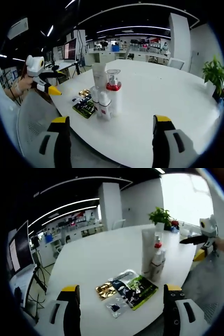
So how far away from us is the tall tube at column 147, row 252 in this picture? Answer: It's roughly 21.3 centimetres from the lens.
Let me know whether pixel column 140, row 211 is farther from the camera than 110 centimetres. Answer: Yep.
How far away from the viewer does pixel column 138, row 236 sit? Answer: Close to 75.1 centimetres.
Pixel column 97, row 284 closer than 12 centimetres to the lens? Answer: Nope.
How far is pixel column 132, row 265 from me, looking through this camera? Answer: Around 35.5 centimetres.
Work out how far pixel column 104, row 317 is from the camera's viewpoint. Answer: Close to 15.6 centimetres.
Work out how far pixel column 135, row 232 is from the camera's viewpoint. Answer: Estimated at 89.5 centimetres.
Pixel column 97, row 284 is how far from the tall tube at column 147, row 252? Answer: Roughly 22.2 centimetres.
